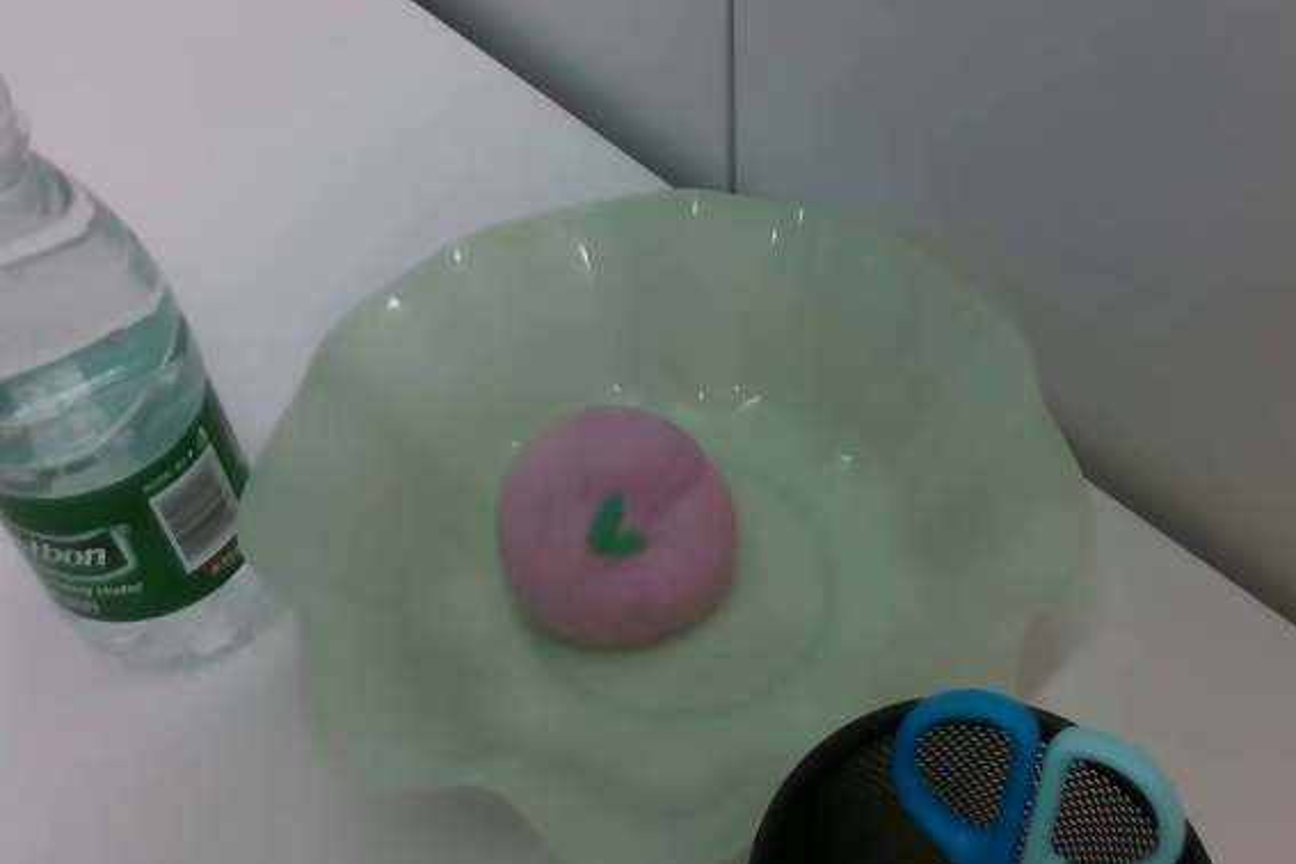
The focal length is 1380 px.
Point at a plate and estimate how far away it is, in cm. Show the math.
Pixel: (915, 348)
Edges: (320, 720), (995, 306)
Apparent size = sqrt((995 - 320)**2 + (720 - 306)**2) = 792 px
Real size ~ 21.3 cm
Depth = focal length * real size / apparent size = 1380 * 21.3 / 792 = 37.1 cm
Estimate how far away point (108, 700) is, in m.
0.38
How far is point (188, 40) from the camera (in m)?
0.58
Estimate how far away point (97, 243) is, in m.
0.30
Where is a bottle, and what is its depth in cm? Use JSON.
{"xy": [92, 465], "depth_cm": 31.8}
